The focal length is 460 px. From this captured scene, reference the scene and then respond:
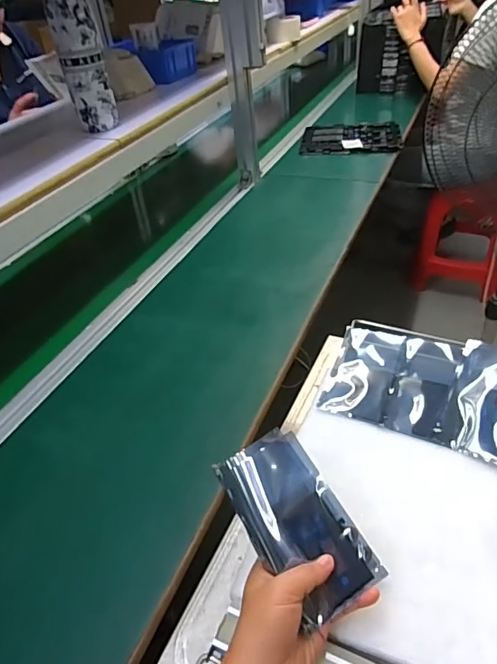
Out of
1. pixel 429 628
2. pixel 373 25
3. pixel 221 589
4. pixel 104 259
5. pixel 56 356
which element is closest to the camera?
pixel 429 628

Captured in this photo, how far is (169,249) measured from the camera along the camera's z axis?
3.027 feet

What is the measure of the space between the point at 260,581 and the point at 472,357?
391mm

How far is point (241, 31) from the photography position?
95.2 centimetres

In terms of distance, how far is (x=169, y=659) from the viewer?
404 millimetres

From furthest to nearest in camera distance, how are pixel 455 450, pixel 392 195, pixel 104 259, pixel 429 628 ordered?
pixel 392 195, pixel 104 259, pixel 455 450, pixel 429 628

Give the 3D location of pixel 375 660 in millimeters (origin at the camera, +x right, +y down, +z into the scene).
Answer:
(105, 272, 367)

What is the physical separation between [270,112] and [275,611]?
7.090 feet

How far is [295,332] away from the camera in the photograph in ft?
2.33

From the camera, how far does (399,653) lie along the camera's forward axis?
1.210 feet

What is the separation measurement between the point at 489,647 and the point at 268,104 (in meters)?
2.16

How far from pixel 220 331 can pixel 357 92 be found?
4.274 ft

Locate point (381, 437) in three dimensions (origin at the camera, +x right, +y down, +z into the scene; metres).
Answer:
(0.157, 0.126, 0.538)

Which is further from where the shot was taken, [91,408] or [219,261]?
[219,261]

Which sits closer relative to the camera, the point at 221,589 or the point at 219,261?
the point at 221,589

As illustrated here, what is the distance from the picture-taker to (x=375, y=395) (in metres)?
0.58

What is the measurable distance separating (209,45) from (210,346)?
77.3cm

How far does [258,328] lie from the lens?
0.73 m

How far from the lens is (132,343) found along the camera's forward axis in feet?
2.37

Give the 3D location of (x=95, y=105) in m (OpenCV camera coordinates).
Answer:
(-0.241, -0.356, 0.764)

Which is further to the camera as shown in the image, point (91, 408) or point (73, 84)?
point (73, 84)

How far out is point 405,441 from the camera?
0.53 m

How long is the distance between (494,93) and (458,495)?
138.7cm
